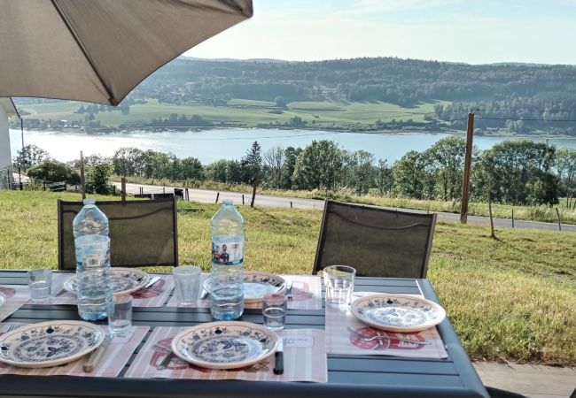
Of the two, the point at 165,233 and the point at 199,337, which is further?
the point at 165,233

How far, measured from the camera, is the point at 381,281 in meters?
1.86

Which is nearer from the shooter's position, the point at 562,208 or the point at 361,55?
the point at 562,208

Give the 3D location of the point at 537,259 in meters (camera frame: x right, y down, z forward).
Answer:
(3.61, 0.88, 7.55)

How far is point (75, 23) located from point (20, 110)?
2665 cm

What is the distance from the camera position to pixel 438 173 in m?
36.2

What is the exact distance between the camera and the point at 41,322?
144 centimetres

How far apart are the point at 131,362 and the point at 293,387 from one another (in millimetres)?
393

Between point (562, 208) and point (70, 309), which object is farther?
point (562, 208)

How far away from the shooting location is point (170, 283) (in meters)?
1.79

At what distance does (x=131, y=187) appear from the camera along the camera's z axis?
2373 centimetres

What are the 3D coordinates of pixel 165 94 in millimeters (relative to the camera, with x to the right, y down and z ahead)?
(-6417, -5490, 27250)

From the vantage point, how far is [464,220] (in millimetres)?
11742

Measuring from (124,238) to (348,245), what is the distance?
999mm

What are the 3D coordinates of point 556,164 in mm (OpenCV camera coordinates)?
(18210, -2318, 35406)

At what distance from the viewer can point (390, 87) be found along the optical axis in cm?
3553

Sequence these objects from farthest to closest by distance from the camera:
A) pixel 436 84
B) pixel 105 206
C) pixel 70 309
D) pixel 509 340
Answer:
1. pixel 436 84
2. pixel 509 340
3. pixel 105 206
4. pixel 70 309

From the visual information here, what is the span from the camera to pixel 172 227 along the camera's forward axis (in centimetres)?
240

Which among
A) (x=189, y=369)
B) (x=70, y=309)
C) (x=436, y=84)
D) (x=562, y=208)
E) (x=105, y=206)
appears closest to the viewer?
(x=189, y=369)

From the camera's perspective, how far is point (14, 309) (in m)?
1.55

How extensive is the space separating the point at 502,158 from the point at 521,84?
24.6ft

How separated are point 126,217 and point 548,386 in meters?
2.04

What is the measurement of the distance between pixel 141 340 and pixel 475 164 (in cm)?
3761
